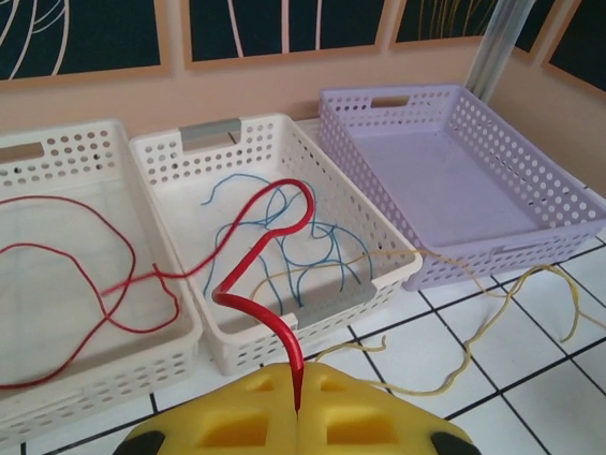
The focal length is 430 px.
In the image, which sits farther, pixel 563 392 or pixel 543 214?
pixel 543 214

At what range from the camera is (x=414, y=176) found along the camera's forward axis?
2.085 feet

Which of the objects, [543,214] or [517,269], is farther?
[543,214]

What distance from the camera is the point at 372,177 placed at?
50.4cm

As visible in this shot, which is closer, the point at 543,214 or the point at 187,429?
the point at 187,429

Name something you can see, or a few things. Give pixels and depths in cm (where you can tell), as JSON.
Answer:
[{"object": "red cable", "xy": [268, 235]}, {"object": "purple basket", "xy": [515, 240], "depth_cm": 44.6}]

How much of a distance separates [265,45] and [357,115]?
0.174 metres

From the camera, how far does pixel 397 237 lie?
422mm

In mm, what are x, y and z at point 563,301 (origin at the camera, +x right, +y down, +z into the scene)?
(304, 86, 501)

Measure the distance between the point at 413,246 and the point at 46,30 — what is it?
479 millimetres

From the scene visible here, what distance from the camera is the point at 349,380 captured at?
83 mm

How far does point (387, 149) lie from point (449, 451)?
648 millimetres

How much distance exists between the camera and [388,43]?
0.716 meters

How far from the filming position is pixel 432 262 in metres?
0.438

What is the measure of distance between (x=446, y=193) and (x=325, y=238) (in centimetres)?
21.2

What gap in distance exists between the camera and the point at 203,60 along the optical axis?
58.6 cm

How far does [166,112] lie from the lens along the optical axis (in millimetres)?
611

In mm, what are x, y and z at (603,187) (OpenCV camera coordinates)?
(500, -67, 718)
